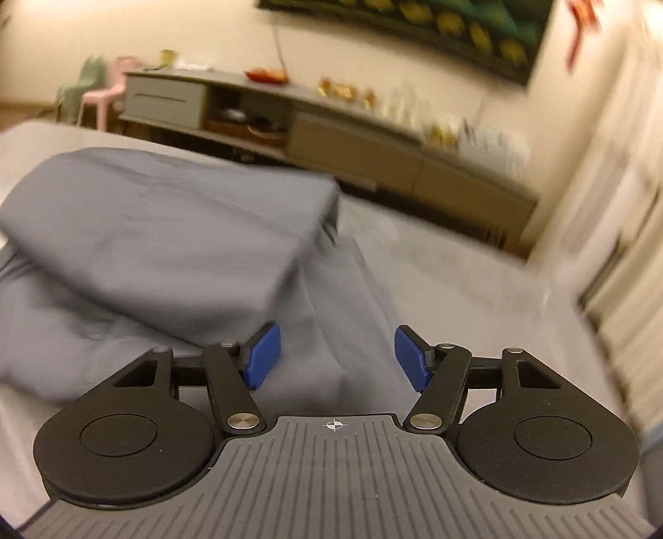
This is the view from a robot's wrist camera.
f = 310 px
Please compute the straight-line distance between the point at (134, 85) and the point at (555, 161). (in m) No need to be exact. Leave out the unit.
=> 2.5
Distance of the point at (521, 132) relative to the point at (574, 101)? (in m) No need to be exact. Leave out the unit.
=> 0.4
In this picture, how far from the camera is the point at (574, 101)? (in m) No need to be exact. Leave out the unit.
=> 1.2
Where along the depth axis is the point at (407, 60), counting from the camera? (in m) No need to be exact. Leave out the unit.
=> 1.3
Checking: how far is the point at (134, 85) from my camera right now? (in m) No need to be exact. Leave out the unit.
=> 1.2
Determine whether the point at (555, 161) is positioned farther from the camera than the point at (563, 63). Reply YES or NO.
=> YES.
Roughly how far is the point at (407, 60) from the point at (563, 63) in the actual scene? (in m) No need to be exact. Leave out the unit.
=> 0.9
